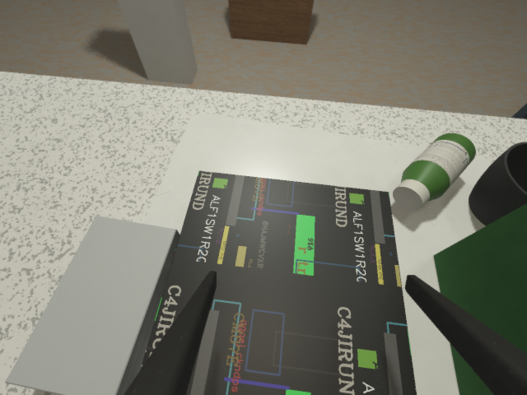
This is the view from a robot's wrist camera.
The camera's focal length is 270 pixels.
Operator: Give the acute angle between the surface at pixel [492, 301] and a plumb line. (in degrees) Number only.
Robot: 0
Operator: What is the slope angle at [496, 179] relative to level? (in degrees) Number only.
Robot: 87
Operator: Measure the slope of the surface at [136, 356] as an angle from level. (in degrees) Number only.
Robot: 90
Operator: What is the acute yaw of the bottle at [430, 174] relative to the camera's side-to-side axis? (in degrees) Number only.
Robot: 43
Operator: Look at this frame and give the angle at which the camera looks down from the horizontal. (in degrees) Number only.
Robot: 60
